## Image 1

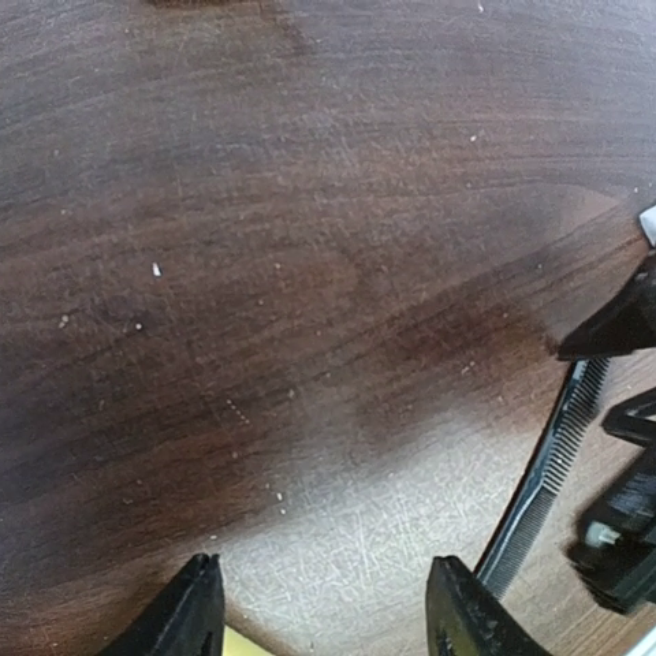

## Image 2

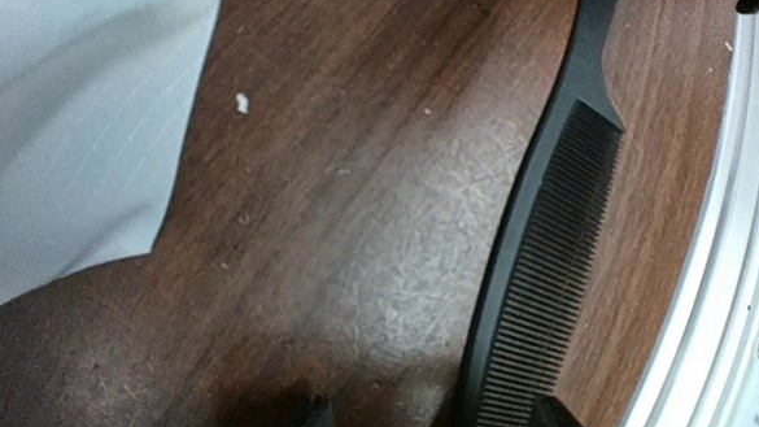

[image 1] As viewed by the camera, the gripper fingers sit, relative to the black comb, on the left.
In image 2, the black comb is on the right.
